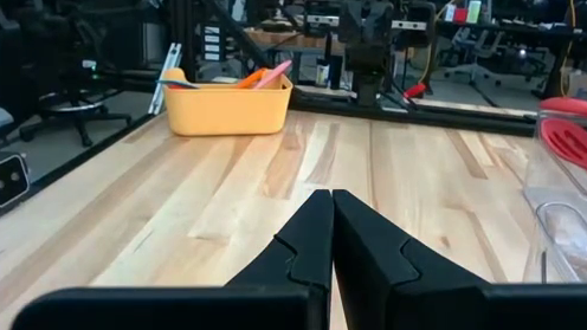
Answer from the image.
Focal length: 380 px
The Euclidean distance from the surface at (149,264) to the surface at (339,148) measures 0.35 m.
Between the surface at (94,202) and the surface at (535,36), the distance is 4.05 m.
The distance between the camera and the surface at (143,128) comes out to 0.62 m.
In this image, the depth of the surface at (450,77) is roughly 3.58 m.
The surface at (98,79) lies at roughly 0.87 m from the camera.
